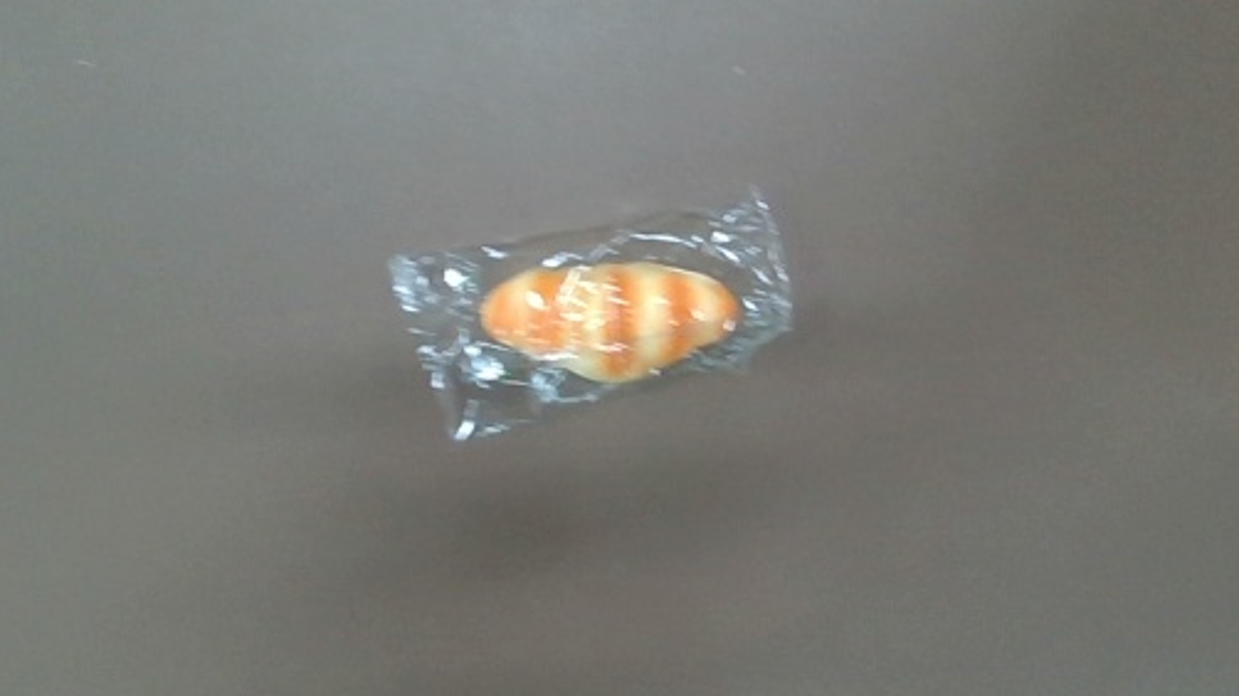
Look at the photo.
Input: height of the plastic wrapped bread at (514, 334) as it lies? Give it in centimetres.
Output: About 3.0 cm
